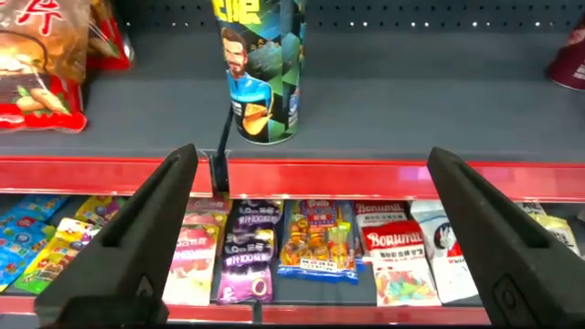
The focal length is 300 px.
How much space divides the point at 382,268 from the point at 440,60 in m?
0.41

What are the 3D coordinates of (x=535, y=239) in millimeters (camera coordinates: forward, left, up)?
(82, -67, -19)

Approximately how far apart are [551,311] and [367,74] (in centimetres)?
36.7

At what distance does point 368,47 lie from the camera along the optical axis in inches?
17.82

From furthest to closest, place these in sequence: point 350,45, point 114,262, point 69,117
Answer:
point 350,45
point 69,117
point 114,262

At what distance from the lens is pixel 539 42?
46.0 centimetres

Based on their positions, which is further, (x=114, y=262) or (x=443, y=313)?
(x=443, y=313)

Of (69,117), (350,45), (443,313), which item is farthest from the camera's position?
(443,313)

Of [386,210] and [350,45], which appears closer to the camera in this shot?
[350,45]

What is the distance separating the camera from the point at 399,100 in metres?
0.35

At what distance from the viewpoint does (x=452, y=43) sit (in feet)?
1.51

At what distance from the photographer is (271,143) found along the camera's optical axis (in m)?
0.30

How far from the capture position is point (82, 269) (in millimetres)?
69

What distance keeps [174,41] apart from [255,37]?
0.30 metres

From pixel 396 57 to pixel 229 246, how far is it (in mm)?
493

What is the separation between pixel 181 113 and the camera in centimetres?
33.9

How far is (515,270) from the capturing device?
0.08 meters

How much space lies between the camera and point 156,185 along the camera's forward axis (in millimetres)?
98

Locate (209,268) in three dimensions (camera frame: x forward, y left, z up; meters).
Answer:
(0.618, 0.169, -0.201)

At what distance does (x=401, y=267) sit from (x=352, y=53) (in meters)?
0.43

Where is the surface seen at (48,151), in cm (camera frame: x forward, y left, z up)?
(30.3, 24.7, 2.0)

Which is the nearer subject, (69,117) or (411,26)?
(69,117)

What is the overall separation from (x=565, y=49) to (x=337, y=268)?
1.605 feet
